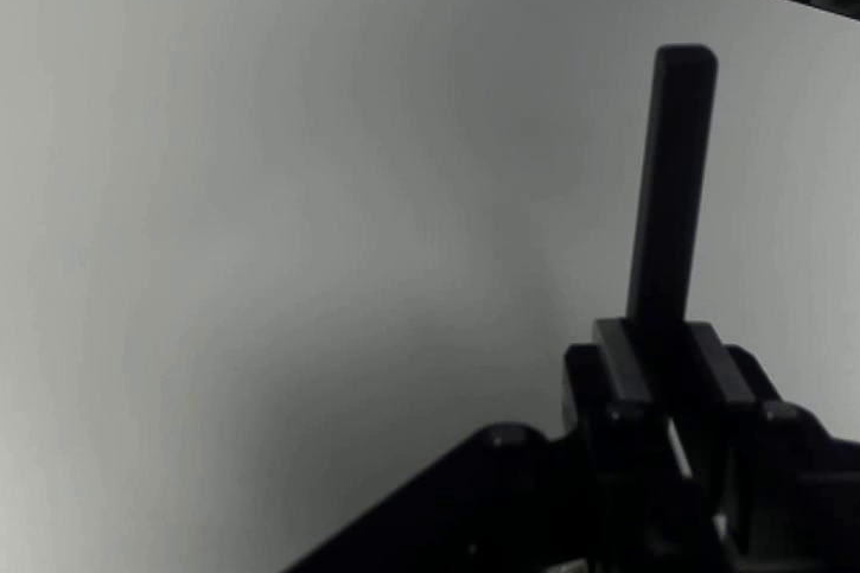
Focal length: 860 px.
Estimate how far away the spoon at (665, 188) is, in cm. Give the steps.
Real size ≈ 1.1 cm
Endpoints: (641, 186), (701, 193)
Size in the image = √((701 - 641)² + (193 - 186)²) = 60 px
Depth = focal length · real size / size in the image = 860 · 1.1 / 60 = 15.8 cm
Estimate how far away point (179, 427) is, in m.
0.34
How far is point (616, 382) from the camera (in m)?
0.14
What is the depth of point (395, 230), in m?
0.34
